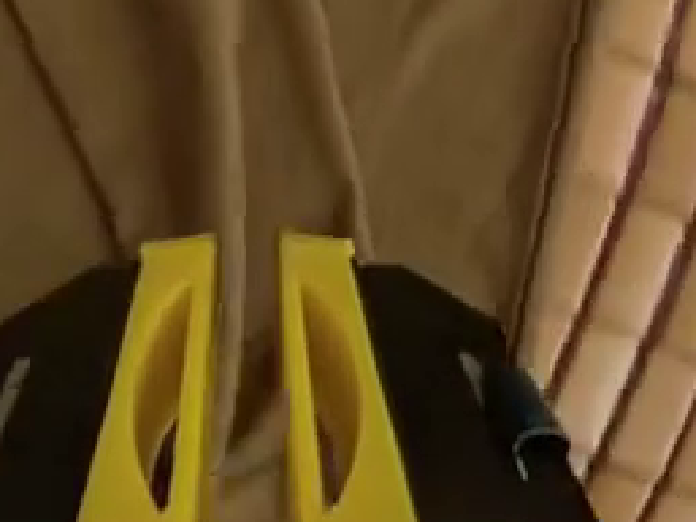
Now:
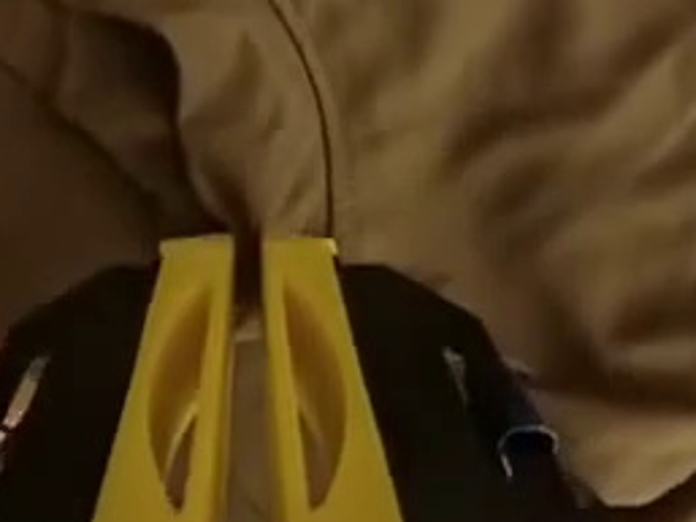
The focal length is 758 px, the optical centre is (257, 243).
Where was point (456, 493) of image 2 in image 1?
on the gripper
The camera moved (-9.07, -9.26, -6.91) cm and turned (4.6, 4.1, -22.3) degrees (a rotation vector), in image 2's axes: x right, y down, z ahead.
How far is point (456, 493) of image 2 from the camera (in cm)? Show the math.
In image 1: it moves with the camera, so can't triangulate
Depth by eye ~ 7.5 cm
